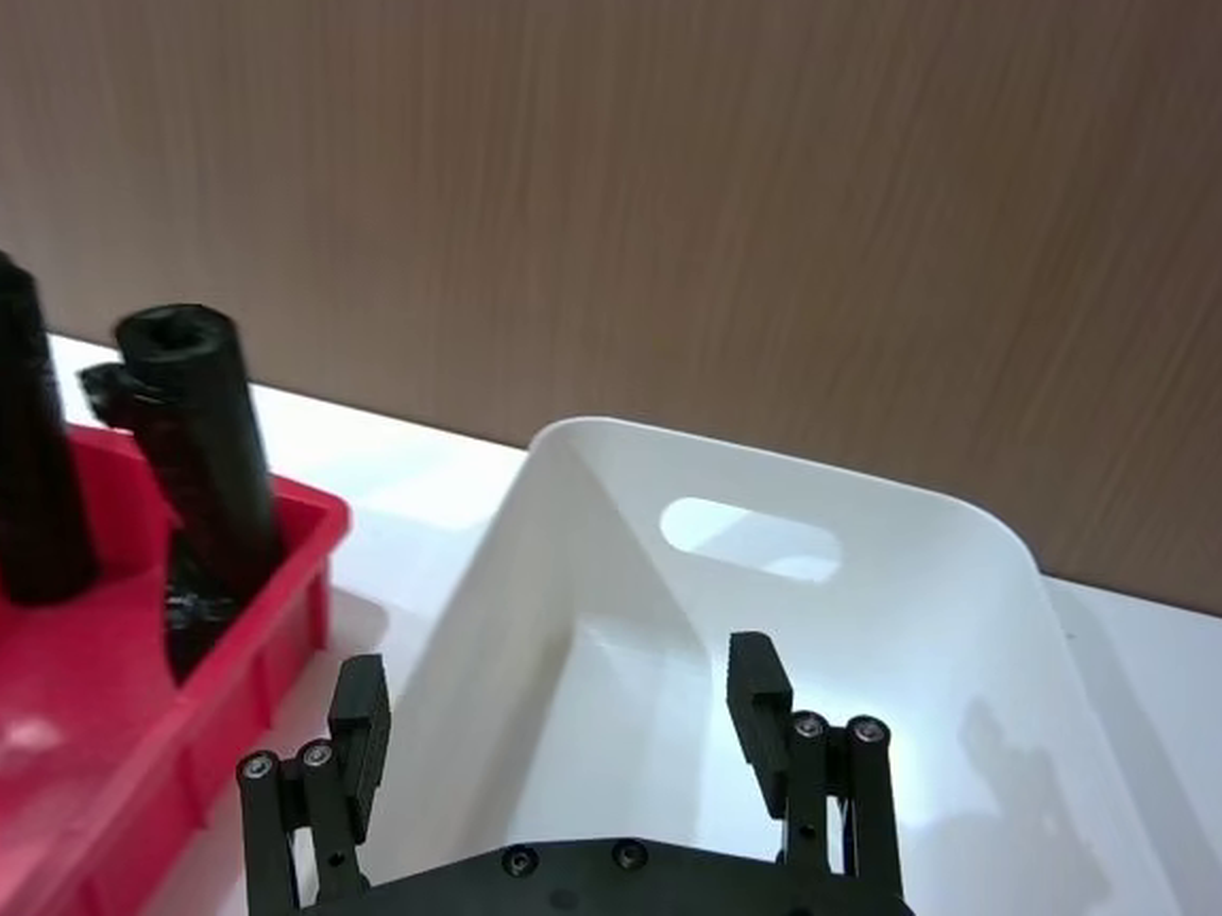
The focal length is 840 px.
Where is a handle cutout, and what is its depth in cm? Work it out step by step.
Position in the image: (761, 543)
Opposite edges: (661, 517), (840, 562)
Size in pixels = sqrt((840 - 661)**2 + (562 - 517)**2) = 185 px
True size ~ 8.0 cm
Distance from the camera = focal length * true size / size in pixels = 840 * 8.0 / 185 = 36.3 cm
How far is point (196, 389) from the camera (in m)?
0.284
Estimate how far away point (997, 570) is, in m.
0.322
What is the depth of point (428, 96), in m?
0.462
